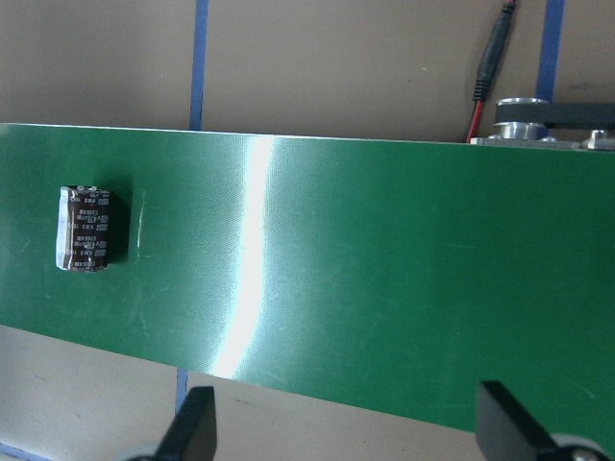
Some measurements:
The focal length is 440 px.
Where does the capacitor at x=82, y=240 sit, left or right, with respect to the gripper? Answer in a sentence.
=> For alignment with the capacitor at x=82, y=240, the direction of travel is left.
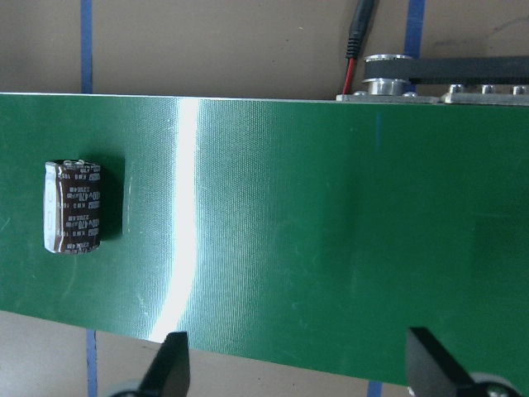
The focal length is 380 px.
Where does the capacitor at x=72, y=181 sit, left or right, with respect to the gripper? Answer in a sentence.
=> For alignment with the capacitor at x=72, y=181, the direction of travel is left.
